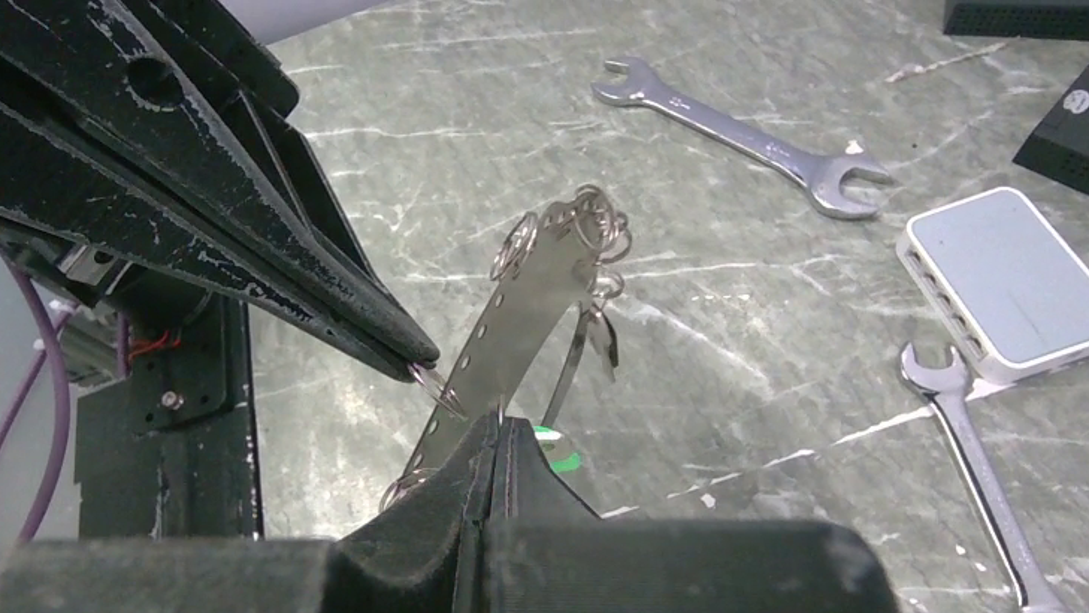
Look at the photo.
How wide should I open the fingers to get around the white multi-port box, in centimeters? Digits only.
Answer: 7.7
